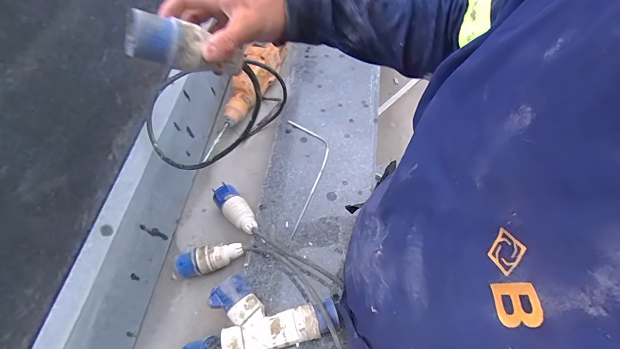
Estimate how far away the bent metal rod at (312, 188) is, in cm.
68.4
